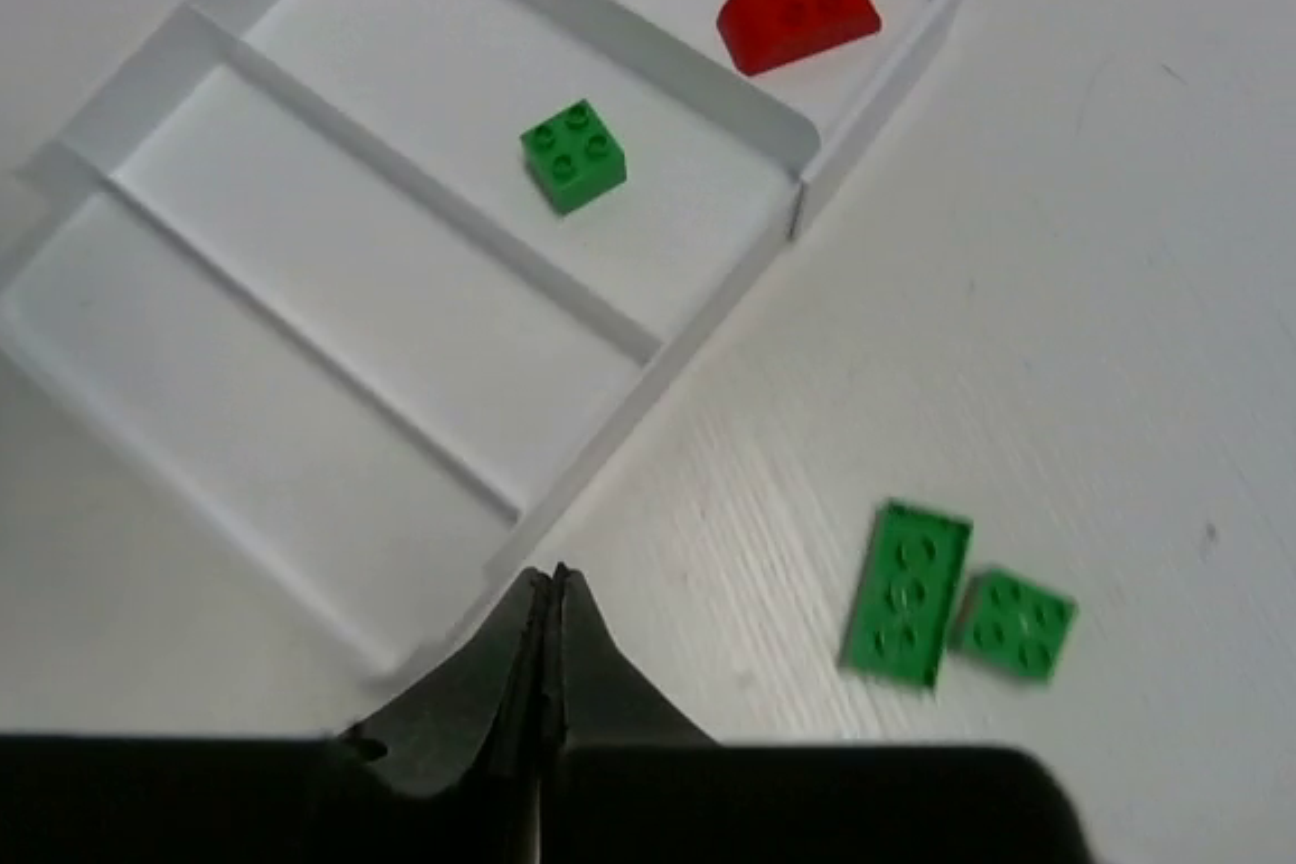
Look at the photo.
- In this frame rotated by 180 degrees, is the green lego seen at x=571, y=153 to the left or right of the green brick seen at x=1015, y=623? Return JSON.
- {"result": "right"}
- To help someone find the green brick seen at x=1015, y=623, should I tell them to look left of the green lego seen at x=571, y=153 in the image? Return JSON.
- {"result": "no"}
